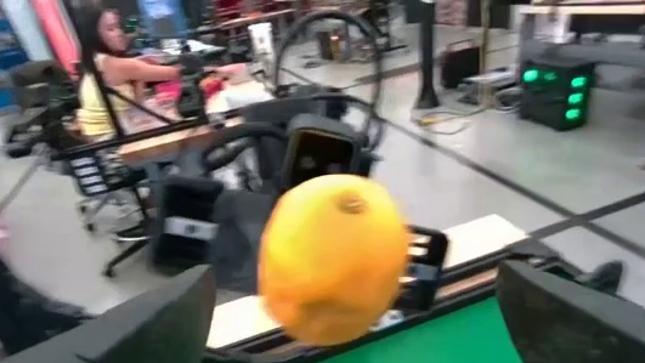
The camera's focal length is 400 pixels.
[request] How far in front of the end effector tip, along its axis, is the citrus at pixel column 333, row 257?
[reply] About 21 millimeters.
